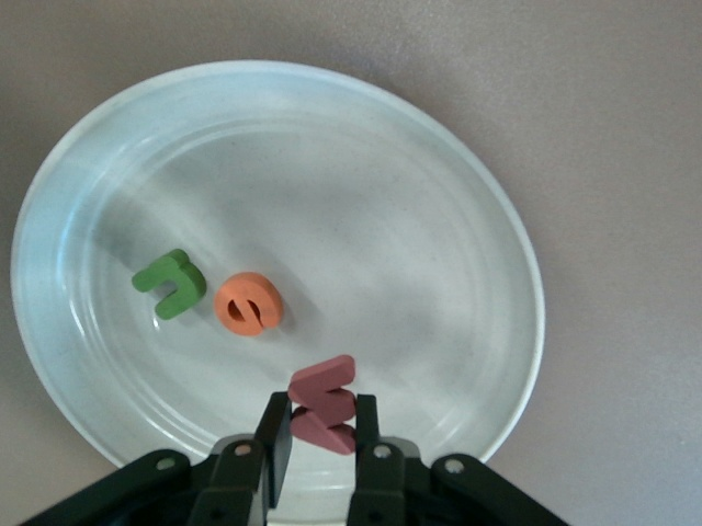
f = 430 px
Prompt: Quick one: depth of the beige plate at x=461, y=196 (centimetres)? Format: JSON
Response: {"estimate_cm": 14.8}

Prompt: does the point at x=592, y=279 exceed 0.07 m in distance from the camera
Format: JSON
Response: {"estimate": true}

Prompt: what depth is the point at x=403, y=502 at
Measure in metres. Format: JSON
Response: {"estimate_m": 0.091}

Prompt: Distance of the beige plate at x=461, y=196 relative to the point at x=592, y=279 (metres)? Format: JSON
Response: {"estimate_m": 0.069}

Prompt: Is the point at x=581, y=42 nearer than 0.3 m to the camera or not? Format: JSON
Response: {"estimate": true}

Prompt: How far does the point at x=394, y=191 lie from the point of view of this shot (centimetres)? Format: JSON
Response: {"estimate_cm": 15.7}

